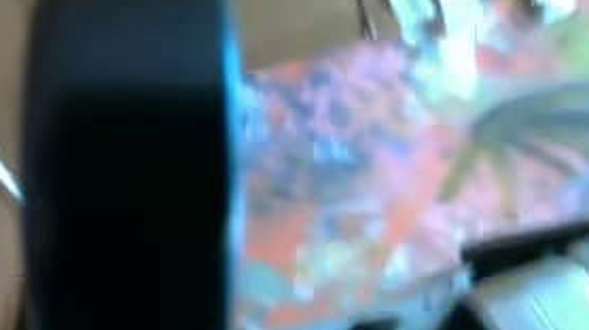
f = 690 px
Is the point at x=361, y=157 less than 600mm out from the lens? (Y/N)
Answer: N.
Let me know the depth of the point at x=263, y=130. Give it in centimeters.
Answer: ~107.2cm.
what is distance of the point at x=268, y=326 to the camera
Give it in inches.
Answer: ~50.5in.
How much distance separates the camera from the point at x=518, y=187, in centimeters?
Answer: ~120.9cm.
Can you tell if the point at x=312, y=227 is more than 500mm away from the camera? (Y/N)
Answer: Y.
